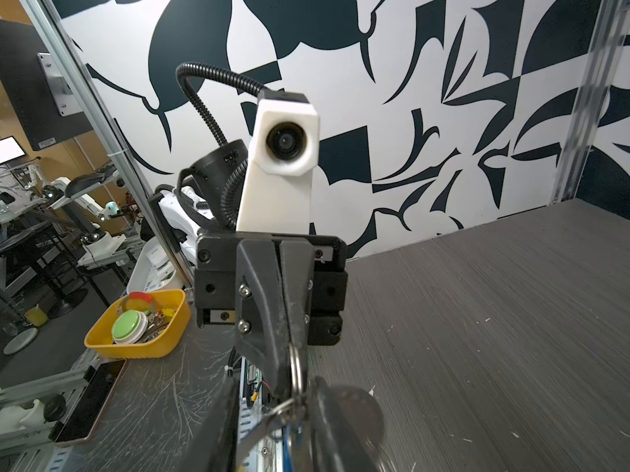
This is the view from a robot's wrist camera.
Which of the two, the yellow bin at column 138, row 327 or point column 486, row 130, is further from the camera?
point column 486, row 130
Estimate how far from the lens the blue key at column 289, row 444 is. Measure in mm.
64
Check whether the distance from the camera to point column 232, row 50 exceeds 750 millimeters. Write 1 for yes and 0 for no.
0
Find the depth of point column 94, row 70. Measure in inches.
18.7
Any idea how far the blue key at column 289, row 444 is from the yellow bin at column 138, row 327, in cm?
69.8
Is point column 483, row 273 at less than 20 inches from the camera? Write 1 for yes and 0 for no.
0
